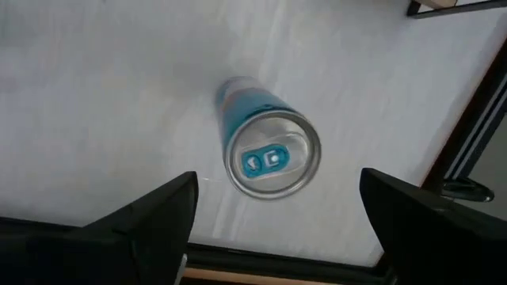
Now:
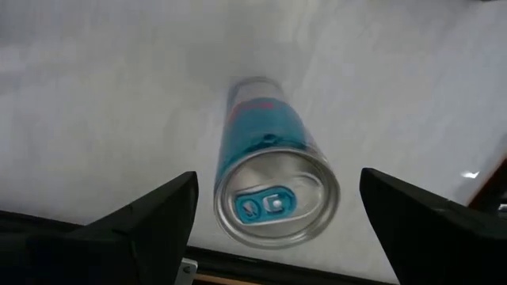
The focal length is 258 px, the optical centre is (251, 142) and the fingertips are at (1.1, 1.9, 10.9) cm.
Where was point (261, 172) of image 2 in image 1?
[261, 132]
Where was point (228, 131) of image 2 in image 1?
[226, 113]
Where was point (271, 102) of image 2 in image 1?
[258, 90]
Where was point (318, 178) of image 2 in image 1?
[304, 137]
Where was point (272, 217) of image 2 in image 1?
[271, 170]
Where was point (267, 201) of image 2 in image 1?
[267, 156]
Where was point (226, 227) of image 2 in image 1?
[235, 183]
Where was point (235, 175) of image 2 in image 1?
[241, 135]
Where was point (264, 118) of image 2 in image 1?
[257, 97]
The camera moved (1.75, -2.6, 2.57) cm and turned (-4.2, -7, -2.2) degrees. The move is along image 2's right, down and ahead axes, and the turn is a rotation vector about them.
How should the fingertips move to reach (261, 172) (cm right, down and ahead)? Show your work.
Same point in image 1: (261, 132)
Lens distortion: small
Without the rotation = (261, 132) rotated by (4.2, 7, 2.2) degrees = (294, 114)
Shift in y = 114 − 172 = -58 px
Pixels from centre = 114 − 142 = -28 px
Depth = (focal length × move down − pixels from centre × move ahead) / shift = (258 × (-2.6) − (-28) × 2.57) / (-58) = (-670.8 − (-71.96)) / (-58) = -598.84 / (-58) = 10.3 cm
Right of the camera = (x − centre x) × depth / focal length = (261 − 251) × 10.3 / 258 = 0.4 cm
Down from the camera = (y − centre y) × depth / focal length = (172 − 142) × 10.3 / 258 = 1.2 cm
Offset = (right, down, depth) − fingertips = (0.4, 1.2, 10.3) − (1.1, 1.9, 10.9) = (-0.7, -0.7, -0.6) cm
Between the fingers? yes
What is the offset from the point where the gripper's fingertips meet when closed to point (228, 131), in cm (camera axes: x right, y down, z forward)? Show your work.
Same point in image 1: (226, 113)
Lens distortion: small
Without the rotation = (226, 113) rotated by (4.2, 7, 2.2) degrees = (259, 93)
Shift in y = 93 − 131 = -38 px
Pixels from centre = 93 − 142 = -49 px
Depth = (focal length × move down − pixels from centre × move ahead) / shift = (258 × (-2.6) − (-49) × 2.57) / (-38) = (-670.8 − (-125.93)) / (-38) = -544.87 / (-38) = 14.3 cm
Right of the camera = (x − centre x) × depth / focal length = (228 − 251) × 14.3 / 258 = -1.3 cm
Down from the camera = (y − centre y) × depth / focal length = (131 − 142) × 14.3 / 258 = -0.6 cm
Offset = (right, down, depth) − fingertips = (-1.3, -0.6, 14.3) − (1.1, 1.9, 10.9) = (-2.4, -2.5, 3.4) cm
Between the fingers? no
